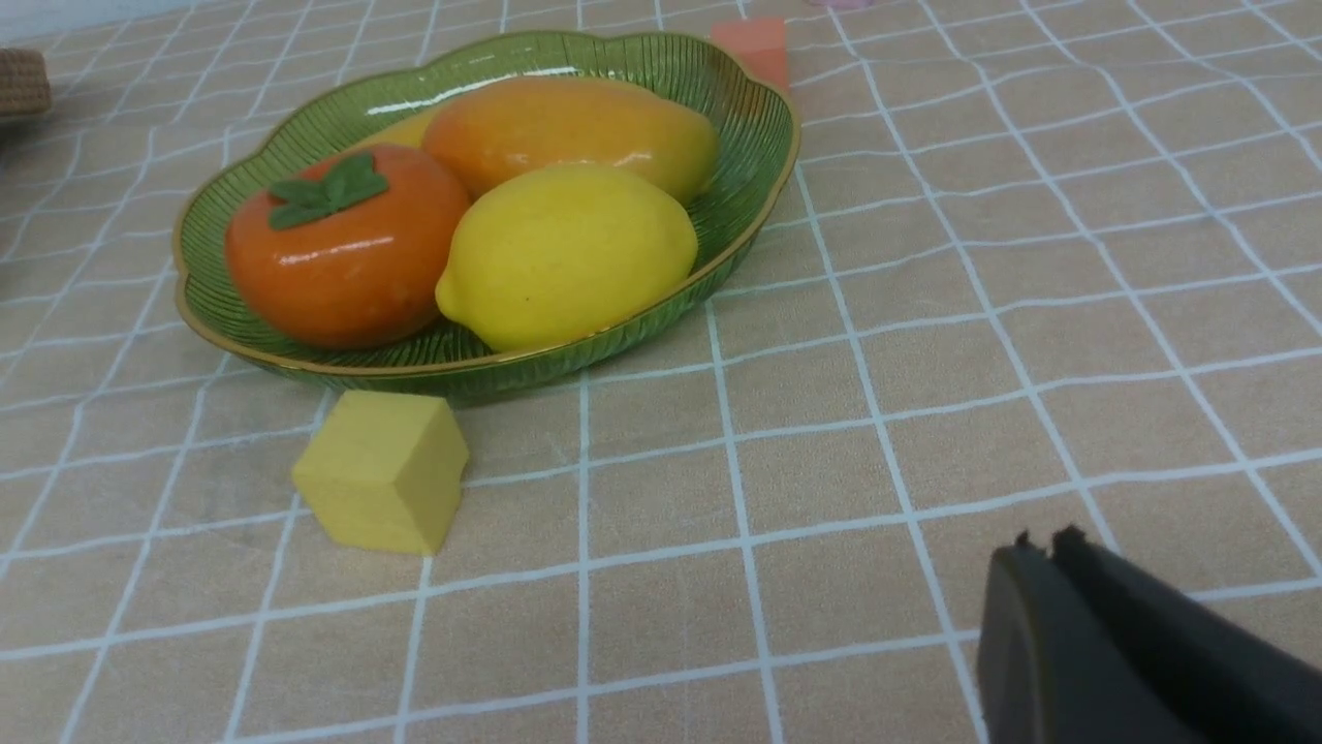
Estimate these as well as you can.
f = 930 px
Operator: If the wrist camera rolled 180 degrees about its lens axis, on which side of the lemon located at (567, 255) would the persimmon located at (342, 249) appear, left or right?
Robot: Right.
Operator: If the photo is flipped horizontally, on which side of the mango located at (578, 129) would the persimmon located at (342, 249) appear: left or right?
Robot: Right.
